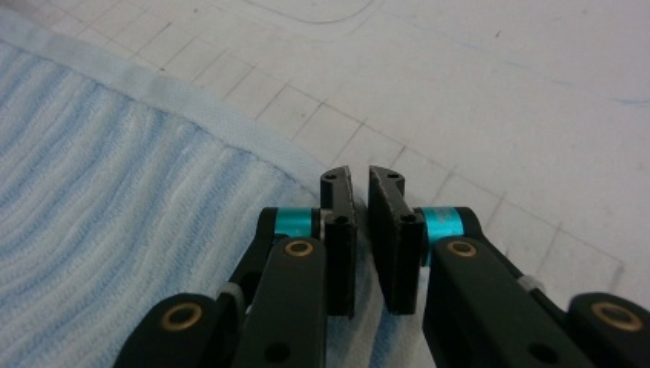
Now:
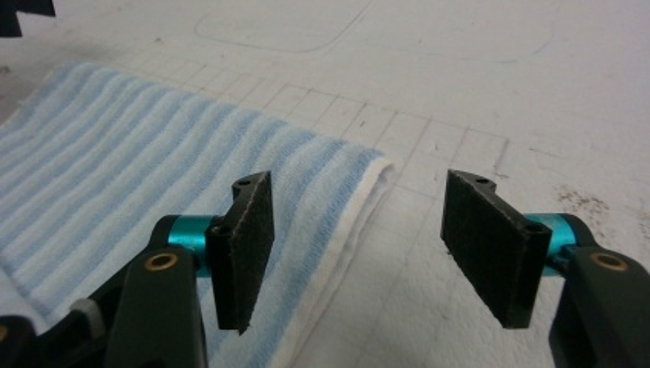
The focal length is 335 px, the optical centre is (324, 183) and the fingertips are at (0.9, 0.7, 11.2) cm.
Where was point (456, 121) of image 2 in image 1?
[541, 211]
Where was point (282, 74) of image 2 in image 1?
[283, 63]
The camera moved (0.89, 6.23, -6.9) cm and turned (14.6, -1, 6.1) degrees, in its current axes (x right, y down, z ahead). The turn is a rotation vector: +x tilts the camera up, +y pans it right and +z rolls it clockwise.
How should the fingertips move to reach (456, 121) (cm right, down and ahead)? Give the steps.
Same point in image 1: (541, 211)
Lens distortion: small
With the camera's turn undone = (541, 211) rotated by (-14.6, 1, -6.1) degrees = (566, 276)
Disparity in y = 276 - 121 = 155 px
Pixels from centre = 276 - 183 = 93 px
Depth = (focal length * move down - pixels from centre * move ahead) / disparity = (335 * 6.23 - 93 * (-6.9)) / 155 = (2087.05 - (-641.7)) / 155 = 2728.75 / 155 = 17.6 cm
Right of the camera = (x - centre x) * depth / focal length = (456 - 324) * 17.6 / 335 = 6.9 cm
Down from the camera = (y - centre y) * depth / focal length = (121 - 183) * 17.6 / 335 = -3.3 cm
Offset = (right, down, depth) - fingertips = (6.9, -3.3, 17.6) - (0.9, 0.7, 11.2) = (6.0, -4.0, 6.4) cm
Would closing now pinch that exact spot? no
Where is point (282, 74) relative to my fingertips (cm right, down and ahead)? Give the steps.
Same point in image 1: (283, 63)
Lens distortion: small
With the camera's turn undone = (283, 63) rotated by (-14.6, 1, -6.1) degrees = (284, 157)
Disparity in y = 157 - 74 = 83 px
Pixels from centre = 157 - 183 = -26 px
Depth = (focal length * move down - pixels from centre * move ahead) / disparity = (335 * 6.23 - (-26) * (-6.9)) / 83 = (2087.05 - 179.4) / 83 = 1907.65 / 83 = 23.0 cm
Right of the camera = (x - centre x) * depth / focal length = (282 - 324) * 23.0 / 335 = -2.9 cm
Down from the camera = (y - centre y) * depth / focal length = (74 - 183) * 23.0 / 335 = -7.5 cm
Offset = (right, down, depth) - fingertips = (-2.9, -7.5, 23.0) - (0.9, 0.7, 11.2) = (-3.8, -8.2, 11.8) cm
Would closing now pinch that exact spot? no
